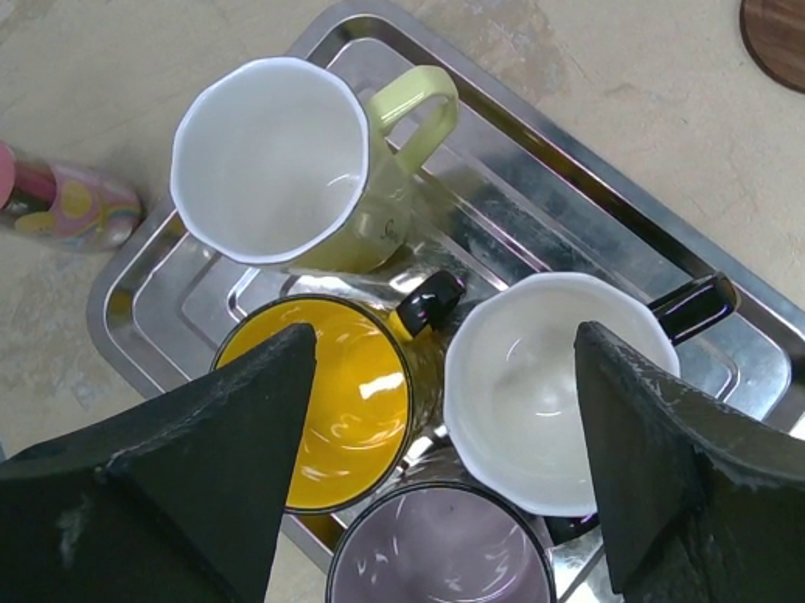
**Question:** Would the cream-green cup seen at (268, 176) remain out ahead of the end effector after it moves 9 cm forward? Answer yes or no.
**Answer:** yes

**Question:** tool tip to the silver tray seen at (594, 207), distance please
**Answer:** approximately 20.2 cm

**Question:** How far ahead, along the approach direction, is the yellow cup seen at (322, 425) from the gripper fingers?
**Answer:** approximately 5.7 cm

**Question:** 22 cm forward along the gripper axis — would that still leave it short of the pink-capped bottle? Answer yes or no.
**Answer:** no

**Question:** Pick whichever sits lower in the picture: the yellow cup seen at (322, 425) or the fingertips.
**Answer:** the yellow cup seen at (322, 425)

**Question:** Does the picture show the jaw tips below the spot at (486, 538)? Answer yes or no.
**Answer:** no

